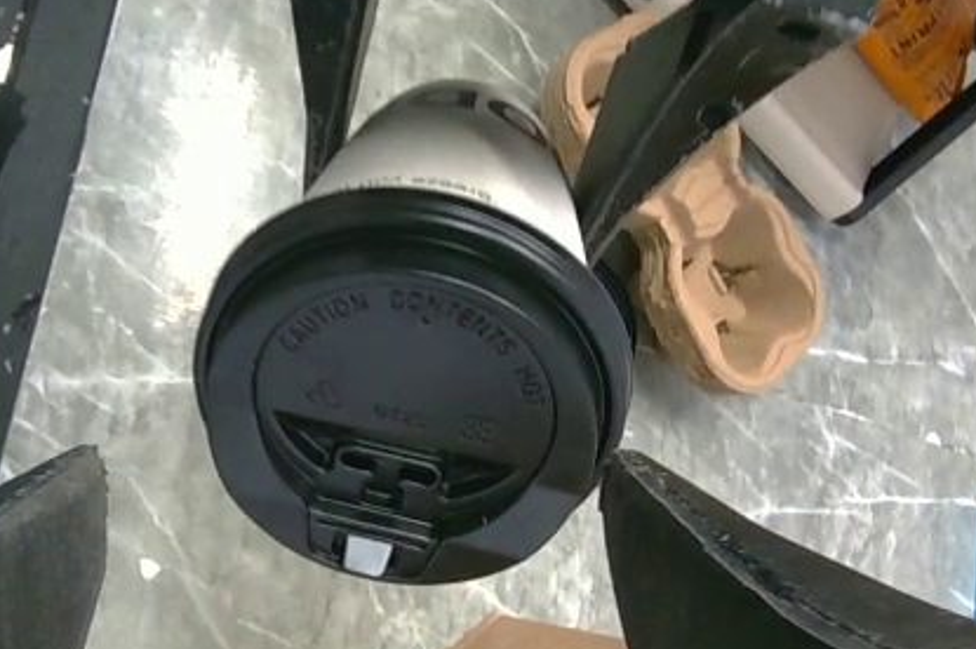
From the tips of the fingers, how far forward along the approach axis is the black lid (centimeters)? Tell me briefly.
Answer:
2.8 cm from the fingertips.
